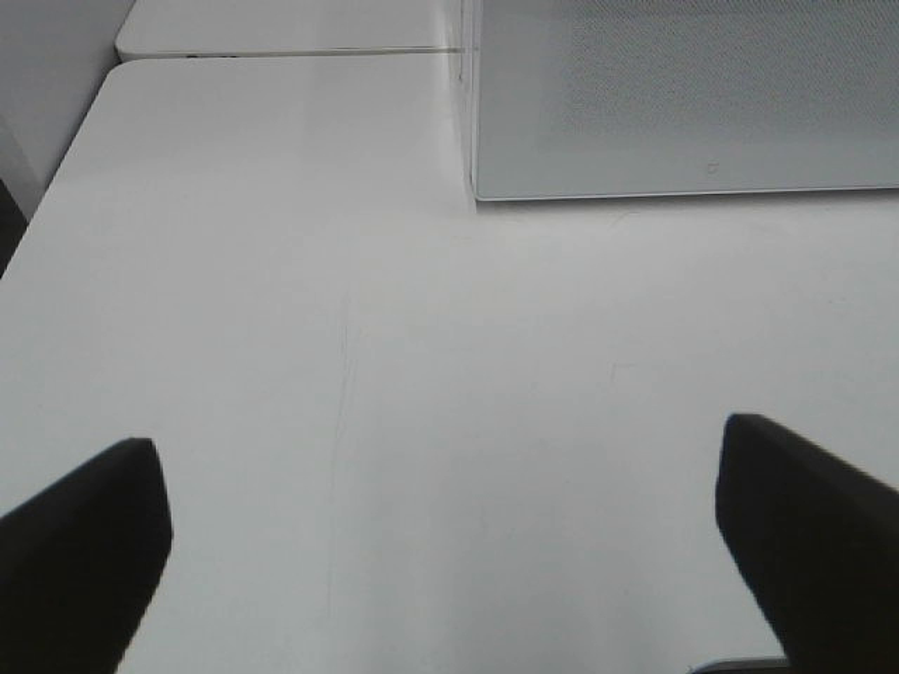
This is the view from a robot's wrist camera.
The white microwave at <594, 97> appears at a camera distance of 17.7 in.
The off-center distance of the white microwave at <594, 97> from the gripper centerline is 4.0 in to the right.
